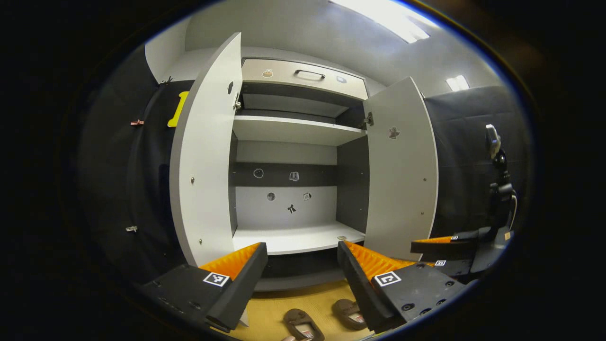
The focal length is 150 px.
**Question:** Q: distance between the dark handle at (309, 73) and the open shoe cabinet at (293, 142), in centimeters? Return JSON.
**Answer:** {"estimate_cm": 35.6}

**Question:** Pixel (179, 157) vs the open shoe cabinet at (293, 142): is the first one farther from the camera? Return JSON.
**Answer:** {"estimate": false}

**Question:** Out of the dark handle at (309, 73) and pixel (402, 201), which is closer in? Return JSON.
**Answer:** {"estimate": "pixel (402, 201)"}

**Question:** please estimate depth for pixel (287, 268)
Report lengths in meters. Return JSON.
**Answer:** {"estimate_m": 0.514}

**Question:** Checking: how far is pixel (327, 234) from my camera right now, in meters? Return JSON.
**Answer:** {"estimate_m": 0.532}

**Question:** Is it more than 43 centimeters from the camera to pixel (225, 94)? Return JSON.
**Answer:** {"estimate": false}

